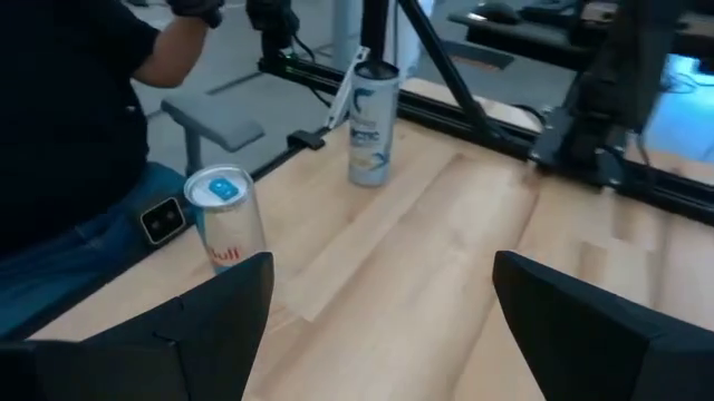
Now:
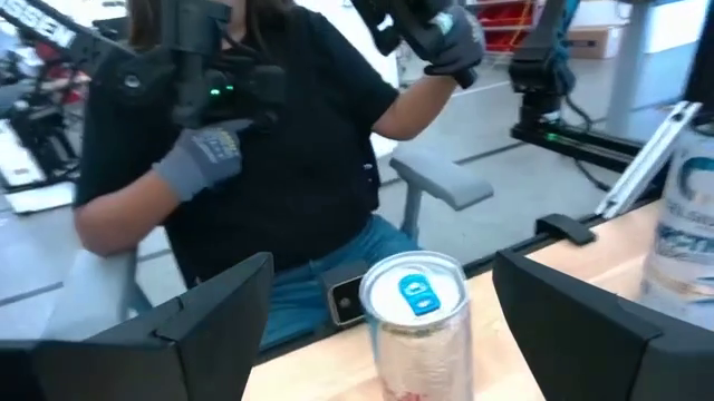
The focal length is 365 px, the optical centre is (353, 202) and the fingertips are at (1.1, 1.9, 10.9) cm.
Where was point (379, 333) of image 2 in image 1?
[204, 217]
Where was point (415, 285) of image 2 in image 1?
[220, 184]
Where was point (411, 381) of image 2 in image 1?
[229, 241]
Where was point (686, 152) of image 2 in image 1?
[353, 85]
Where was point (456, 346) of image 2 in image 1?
[251, 213]
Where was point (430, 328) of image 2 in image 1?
[235, 203]
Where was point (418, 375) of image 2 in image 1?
[233, 236]
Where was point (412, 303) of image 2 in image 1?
[220, 194]
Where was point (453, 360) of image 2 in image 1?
[251, 222]
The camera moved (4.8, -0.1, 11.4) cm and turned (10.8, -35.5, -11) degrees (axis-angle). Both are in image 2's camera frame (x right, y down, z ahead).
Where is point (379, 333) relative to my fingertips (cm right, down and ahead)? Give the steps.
In image 1: (204, 217)
Lens distortion: small
With the camera's turn undone = (204, 217) rotated by (-10.8, 35.5, 11) degrees = (431, 280)
Parallax in y = 280 - 333 = -53 px
Pixels from centre = 280 - 202 = 78 px
Depth = (focal length × move down - pixels from centre × move ahead) / parallax = (365 × (-0.1) - 78 × 11.4) / (-53) = (-36.5 - 889.2) / (-53) = -925.7 / (-53) = 17.5 cm
Right of the camera = (x - centre x) × depth / focal length = (379 - 353) × 17.5 / 365 = 1.2 cm
Down from the camera = (y - centre y) × depth / focal length = (333 - 202) × 17.5 / 365 = 6.3 cm
From the fingertips = (right, down, depth) - fingertips = (1.2, 6.3, 17.5) - (1.1, 1.9, 10.9) = (0.1, 4.4, 6.6) cm
If I closed now, would that point be between the fingertips? no
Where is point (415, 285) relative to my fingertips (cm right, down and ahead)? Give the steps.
In image 1: (220, 184)
Lens distortion: small
With the camera's turn undone = (220, 184) rotated by (-10.8, 35.5, 11) degrees = (452, 252)
Parallax in x = 452 - 415 = 37 px
Pixels from centre = 452 - 353 = 99 px
Depth = (focal length × move right - pixels from centre × move ahead) / parallax = (365 × 4.8 - 99 × 11.4) / 37 = (1752 - 1128.6) / 37 = 623.4 / 37 = 16.8 cm
Right of the camera = (x - centre x) × depth / focal length = (415 - 353) × 16.8 / 365 = 2.9 cm
Down from the camera = (y - centre y) × depth / focal length = (285 - 202) × 16.8 / 365 = 3.8 cm
From the fingertips = (right, down, depth) - fingertips = (2.9, 3.8, 16.8) - (1.1, 1.9, 10.9) = (1.8, 1.9, 5.9) cm
If I closed now, would that point be between the fingertips? no
